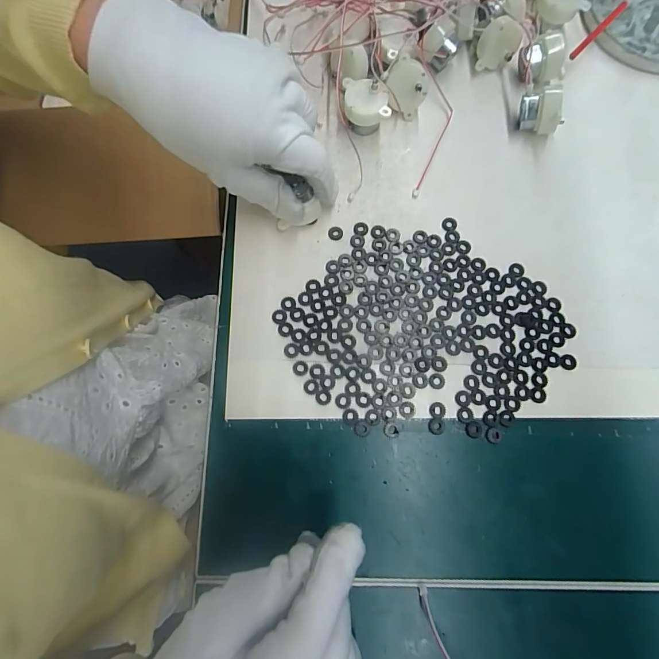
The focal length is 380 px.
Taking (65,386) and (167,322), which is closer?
(65,386)

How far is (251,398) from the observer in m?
0.256

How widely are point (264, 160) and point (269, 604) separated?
0.232 meters

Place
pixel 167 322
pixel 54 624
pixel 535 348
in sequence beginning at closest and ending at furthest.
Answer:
pixel 54 624
pixel 535 348
pixel 167 322

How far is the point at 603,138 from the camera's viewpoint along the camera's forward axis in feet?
0.978

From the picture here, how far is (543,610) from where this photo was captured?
22.5 centimetres

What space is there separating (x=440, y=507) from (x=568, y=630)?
9.5cm

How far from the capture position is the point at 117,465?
25.3 cm

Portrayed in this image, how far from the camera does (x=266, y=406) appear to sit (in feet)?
0.836

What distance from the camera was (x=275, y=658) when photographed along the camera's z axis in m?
0.158

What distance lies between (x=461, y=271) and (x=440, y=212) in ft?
0.158

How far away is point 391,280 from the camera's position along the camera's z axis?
27.3 cm

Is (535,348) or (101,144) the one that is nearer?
(535,348)

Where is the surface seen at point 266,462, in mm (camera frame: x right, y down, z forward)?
(-41, 86, 247)

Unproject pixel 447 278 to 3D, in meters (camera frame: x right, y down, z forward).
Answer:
(0.084, -0.037, 0.273)

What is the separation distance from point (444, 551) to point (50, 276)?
0.291 meters

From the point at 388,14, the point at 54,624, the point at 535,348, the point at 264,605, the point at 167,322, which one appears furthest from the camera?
the point at 167,322

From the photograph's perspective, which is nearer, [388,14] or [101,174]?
[388,14]

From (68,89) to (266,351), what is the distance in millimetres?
193

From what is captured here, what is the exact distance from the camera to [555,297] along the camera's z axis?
269 millimetres

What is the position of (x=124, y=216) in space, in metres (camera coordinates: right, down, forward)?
(-0.208, -0.115, 0.388)

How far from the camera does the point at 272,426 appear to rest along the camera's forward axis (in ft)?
0.827

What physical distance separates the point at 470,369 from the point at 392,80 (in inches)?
8.56
